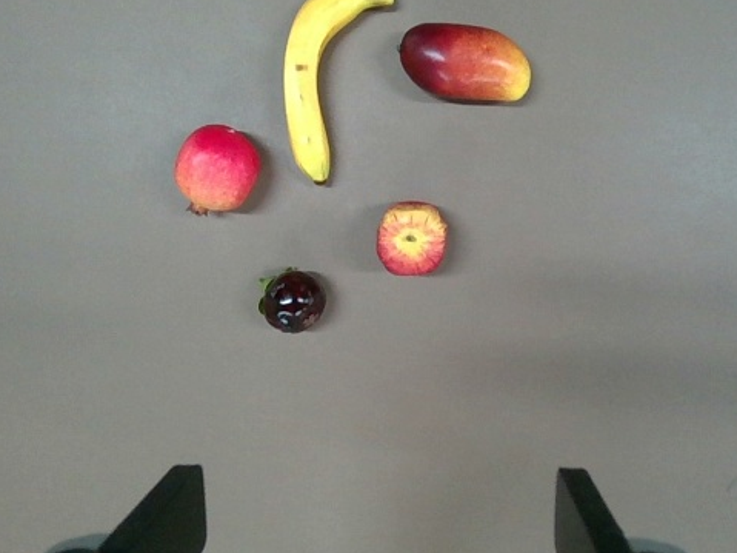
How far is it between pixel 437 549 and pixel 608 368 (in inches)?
10.68

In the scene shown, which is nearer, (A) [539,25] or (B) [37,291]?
(A) [539,25]

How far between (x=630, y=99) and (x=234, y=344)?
0.469m

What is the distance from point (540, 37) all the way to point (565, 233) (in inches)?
7.51

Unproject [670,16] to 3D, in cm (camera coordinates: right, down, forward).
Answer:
(28.8, -24.9, 54.4)

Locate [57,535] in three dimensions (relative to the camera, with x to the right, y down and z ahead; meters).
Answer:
(-0.344, 0.288, 0.690)

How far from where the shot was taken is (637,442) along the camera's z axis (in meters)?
0.610

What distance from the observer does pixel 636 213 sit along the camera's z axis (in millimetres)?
575

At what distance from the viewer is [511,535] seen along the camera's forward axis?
2.099ft

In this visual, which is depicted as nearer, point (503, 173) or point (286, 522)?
point (503, 173)

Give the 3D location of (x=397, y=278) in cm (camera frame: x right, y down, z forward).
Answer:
(3.1, 0.2, 60.9)

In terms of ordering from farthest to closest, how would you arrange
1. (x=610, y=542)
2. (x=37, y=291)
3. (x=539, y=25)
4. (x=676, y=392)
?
(x=37, y=291) → (x=676, y=392) → (x=539, y=25) → (x=610, y=542)

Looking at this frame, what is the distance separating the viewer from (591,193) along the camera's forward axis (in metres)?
0.576

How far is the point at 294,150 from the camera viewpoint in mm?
572

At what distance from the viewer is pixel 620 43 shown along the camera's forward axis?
1.811ft

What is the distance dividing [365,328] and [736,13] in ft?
1.557

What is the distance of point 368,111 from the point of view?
0.587 meters

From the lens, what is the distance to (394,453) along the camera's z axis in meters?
0.638

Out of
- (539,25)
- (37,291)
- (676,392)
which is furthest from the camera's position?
(37,291)

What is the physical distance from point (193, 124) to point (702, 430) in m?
0.612

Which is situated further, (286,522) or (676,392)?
(286,522)

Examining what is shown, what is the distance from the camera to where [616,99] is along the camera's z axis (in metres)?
0.560

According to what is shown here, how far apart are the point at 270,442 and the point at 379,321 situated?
17.9 centimetres
